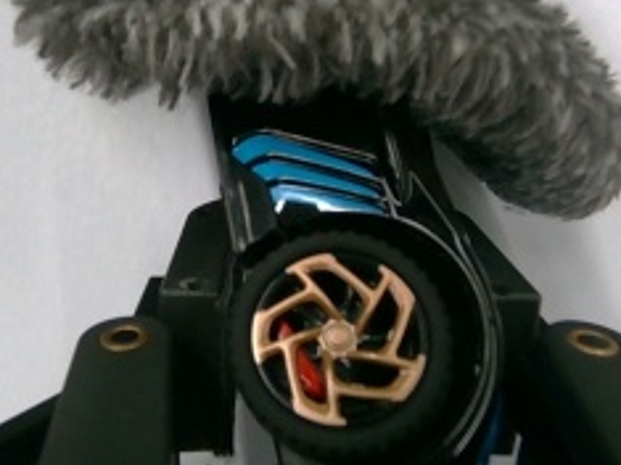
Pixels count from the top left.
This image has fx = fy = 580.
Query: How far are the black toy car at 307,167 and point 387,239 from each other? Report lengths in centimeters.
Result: ~1.6 cm
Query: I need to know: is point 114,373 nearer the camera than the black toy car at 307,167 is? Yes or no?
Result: yes
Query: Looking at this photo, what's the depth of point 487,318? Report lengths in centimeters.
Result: Depth: 6.9 cm.
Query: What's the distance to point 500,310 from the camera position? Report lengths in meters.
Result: Looks like 0.071 m.
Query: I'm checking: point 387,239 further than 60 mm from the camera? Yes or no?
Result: yes
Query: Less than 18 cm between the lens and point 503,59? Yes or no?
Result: yes
